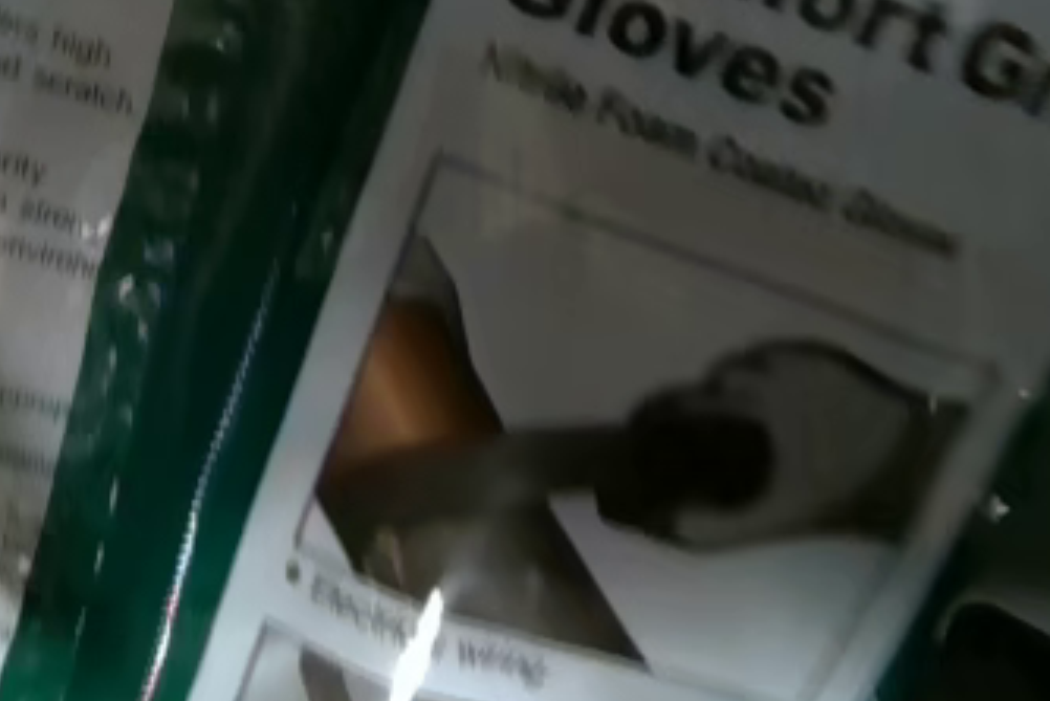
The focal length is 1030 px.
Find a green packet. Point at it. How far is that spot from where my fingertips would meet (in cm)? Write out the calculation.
Where the fingertips would meet: at (440, 658), depth ≈ 9.5 cm
Green packet: at (844, 26), depth ≈ 8.1 cm
Forward = object depth - fingertip depth = 8.1 - 9.5 = -1.4 cm
Right of the fingertips ≈ 3.2 cm
Down from the fingertips ≈ -5.5 cm
Straight-line distance = √(forward² + right² + down²) = √((-1.4)² + 3.2² + (-5.5)²) = 6.5 cm
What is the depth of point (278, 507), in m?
0.096
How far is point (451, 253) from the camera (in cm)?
8.8
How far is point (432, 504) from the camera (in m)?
0.095
